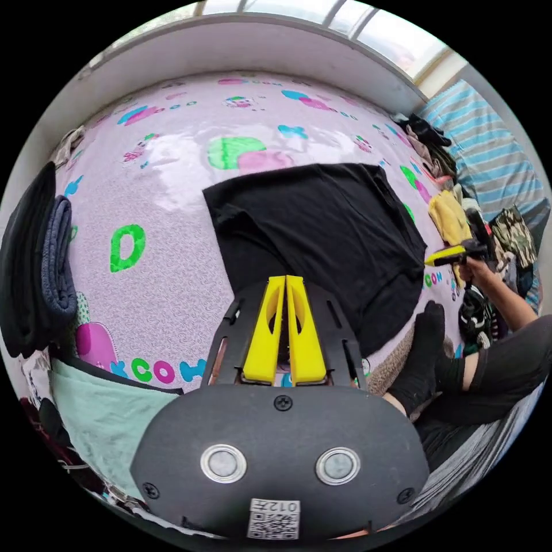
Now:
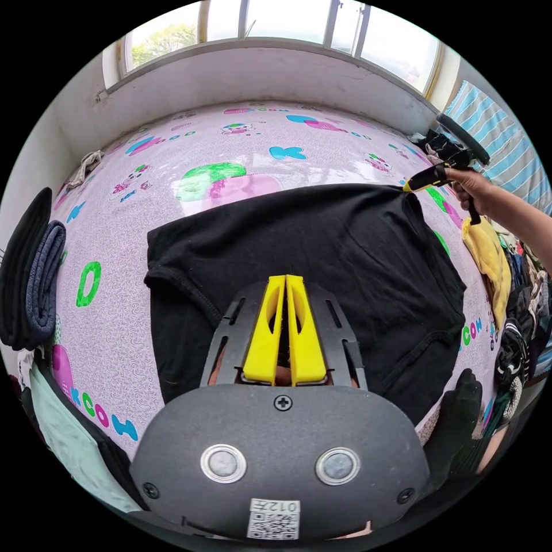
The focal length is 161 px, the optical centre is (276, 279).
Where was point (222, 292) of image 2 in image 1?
[274, 234]
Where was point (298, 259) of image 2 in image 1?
[316, 214]
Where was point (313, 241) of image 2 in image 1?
[323, 204]
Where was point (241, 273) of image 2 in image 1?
[284, 222]
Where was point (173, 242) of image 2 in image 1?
[226, 200]
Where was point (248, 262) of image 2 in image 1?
[286, 215]
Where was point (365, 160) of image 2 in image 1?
[352, 141]
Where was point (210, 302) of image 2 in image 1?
[267, 241]
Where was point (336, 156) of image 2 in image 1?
[330, 137]
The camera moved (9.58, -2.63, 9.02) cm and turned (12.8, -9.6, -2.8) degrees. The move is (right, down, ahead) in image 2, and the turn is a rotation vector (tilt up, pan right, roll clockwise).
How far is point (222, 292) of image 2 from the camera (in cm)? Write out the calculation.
Match in image 1: (274, 234)
Lens distortion: small
Without the rotation = (274, 234) rotated by (-12.8, 9.6, 2.8) degrees = (302, 271)
Shift in x = 302 - 222 = 80 px
Pixels from centre = 302 - 276 = 26 px
Depth = (focal length * move right - pixels from centre * move ahead) / shift = (161 * 9.58 - 26 * 9.02) / 80 = (1542.38 - 234.52) / 80 = 1307.86 / 80 = 16.3 cm
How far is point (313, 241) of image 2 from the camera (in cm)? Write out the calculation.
Match in image 1: (323, 204)
Lens distortion: too large to triangulate
Estimated depth: about 19.2 cm
